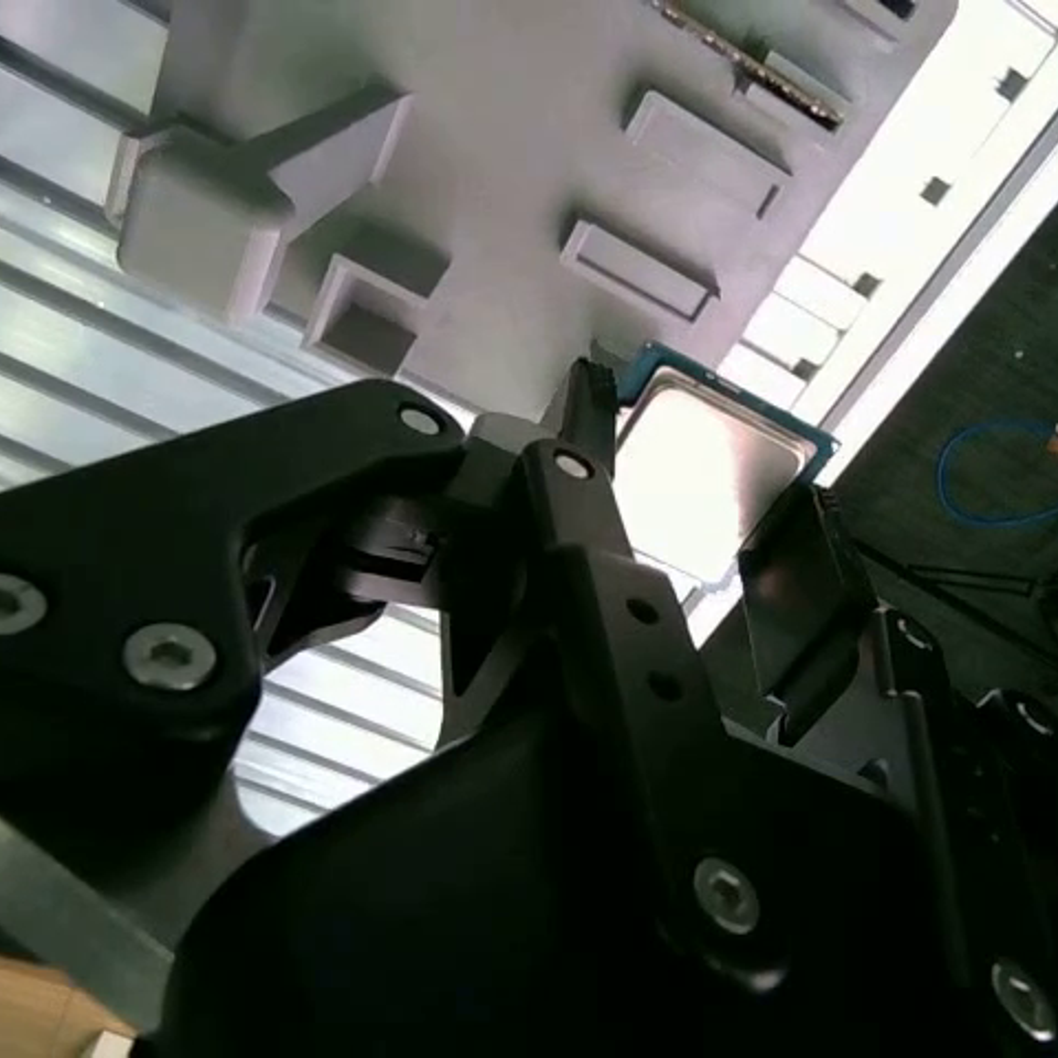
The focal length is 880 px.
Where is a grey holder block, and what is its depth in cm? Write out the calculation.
Position in the image: (664, 126)
Edges: (634, 110), (776, 196)
Size in pixels = √((776 − 634)² + (196 − 110)²) = 166 px
Real size ≈ 5.5 cm
Distance from the camera = focal length × real size ÷ size in pixels = 880 × 5.5 ÷ 166 = 29.2 cm
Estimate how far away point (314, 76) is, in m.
0.287
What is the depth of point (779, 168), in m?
0.292
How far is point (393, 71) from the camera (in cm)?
28.6
